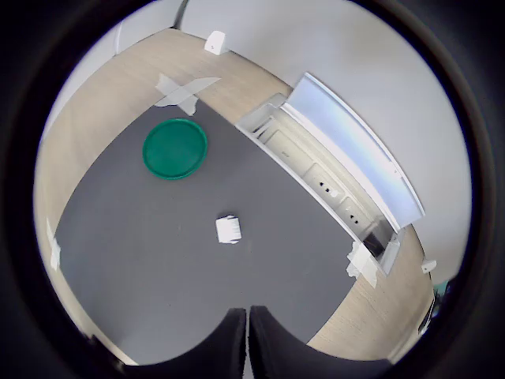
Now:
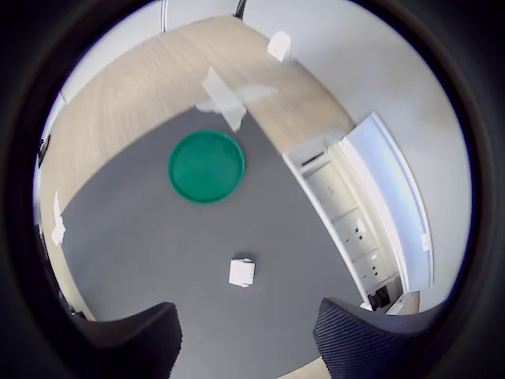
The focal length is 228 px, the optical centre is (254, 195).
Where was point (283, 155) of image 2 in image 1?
[236, 125]
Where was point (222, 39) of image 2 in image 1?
[166, 49]
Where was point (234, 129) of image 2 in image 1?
[191, 114]
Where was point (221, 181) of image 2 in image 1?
[189, 156]
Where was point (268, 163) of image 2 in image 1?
[225, 134]
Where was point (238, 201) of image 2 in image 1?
[208, 169]
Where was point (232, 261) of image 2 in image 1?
[217, 221]
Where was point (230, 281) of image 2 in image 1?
[220, 241]
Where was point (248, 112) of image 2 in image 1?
[199, 99]
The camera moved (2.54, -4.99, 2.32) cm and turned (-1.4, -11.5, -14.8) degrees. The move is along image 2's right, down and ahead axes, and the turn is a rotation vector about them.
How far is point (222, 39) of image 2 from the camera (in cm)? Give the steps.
In image 1: (166, 49)
Lens distortion: too large to triangulate
Depth ≈ 31.1 cm
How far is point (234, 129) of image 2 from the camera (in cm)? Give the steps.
In image 1: (191, 114)
Lens distortion: too large to triangulate
Depth ≈ 26.1 cm
